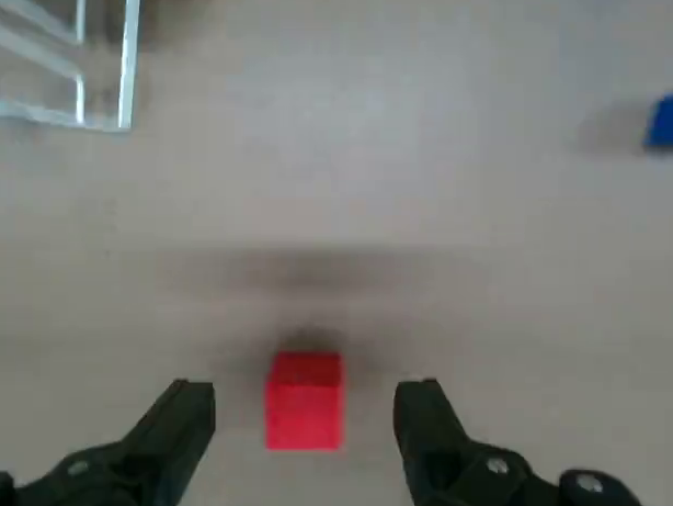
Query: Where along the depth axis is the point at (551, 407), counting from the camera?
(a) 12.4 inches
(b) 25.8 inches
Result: (a)
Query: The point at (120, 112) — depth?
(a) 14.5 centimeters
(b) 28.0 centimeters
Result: (b)
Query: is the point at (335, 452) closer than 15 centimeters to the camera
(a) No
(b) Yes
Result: (a)
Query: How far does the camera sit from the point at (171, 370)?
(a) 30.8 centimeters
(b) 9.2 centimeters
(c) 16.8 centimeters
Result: (a)
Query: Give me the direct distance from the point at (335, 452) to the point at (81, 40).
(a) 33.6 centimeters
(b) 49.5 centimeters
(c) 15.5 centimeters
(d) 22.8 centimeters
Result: (a)
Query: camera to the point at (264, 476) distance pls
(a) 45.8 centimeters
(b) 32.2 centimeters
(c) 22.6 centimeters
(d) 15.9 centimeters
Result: (b)
